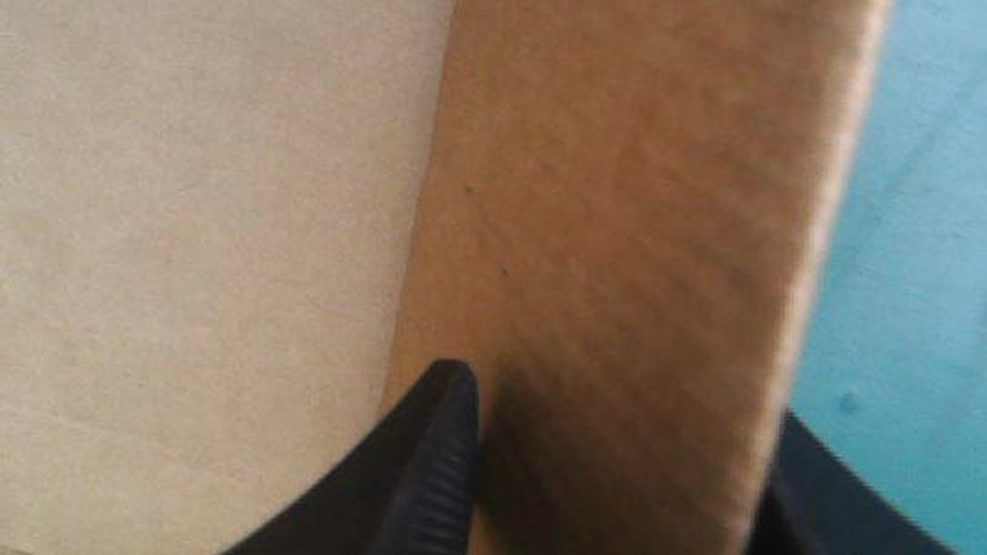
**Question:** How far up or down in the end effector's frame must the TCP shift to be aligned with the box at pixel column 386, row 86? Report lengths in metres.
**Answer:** Up 0.030 metres.

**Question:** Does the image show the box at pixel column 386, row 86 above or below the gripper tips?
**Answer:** Above.

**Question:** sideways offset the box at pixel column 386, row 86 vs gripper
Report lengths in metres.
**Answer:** Left 0.040 metres.

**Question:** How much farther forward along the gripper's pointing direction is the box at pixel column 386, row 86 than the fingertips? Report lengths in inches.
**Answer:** 2.7 inches.

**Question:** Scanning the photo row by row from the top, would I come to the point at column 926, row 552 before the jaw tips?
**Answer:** No.

